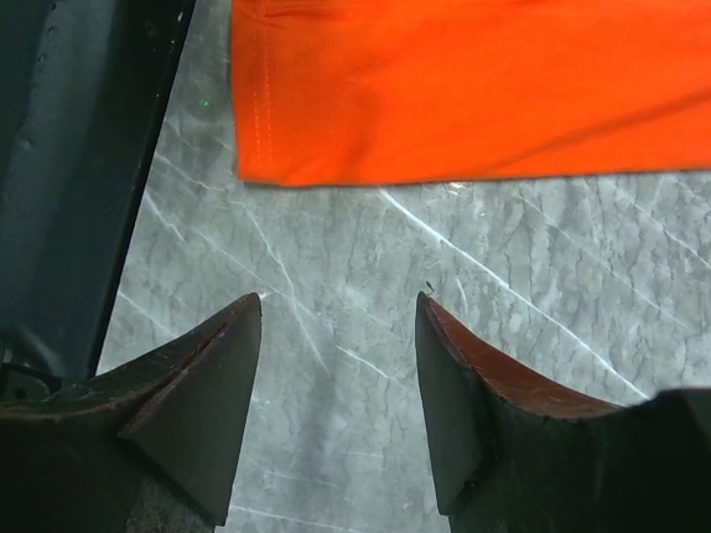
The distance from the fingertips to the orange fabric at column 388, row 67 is 5.8in.
